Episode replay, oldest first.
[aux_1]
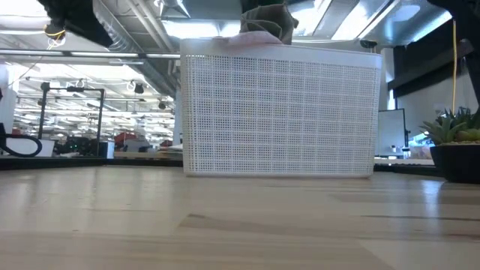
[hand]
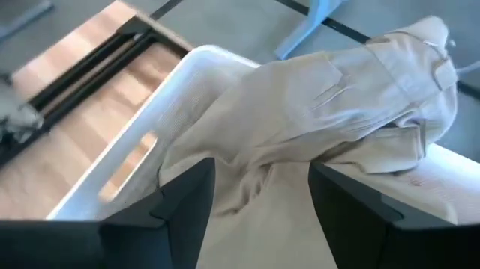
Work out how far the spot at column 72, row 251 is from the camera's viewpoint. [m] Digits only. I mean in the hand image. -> 0.034
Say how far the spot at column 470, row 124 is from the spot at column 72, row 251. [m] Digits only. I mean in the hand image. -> 1.703
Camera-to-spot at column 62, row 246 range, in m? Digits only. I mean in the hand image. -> 0.034
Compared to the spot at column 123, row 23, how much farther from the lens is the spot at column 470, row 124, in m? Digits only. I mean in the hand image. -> 0.661
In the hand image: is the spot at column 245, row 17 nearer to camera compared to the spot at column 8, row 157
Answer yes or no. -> no
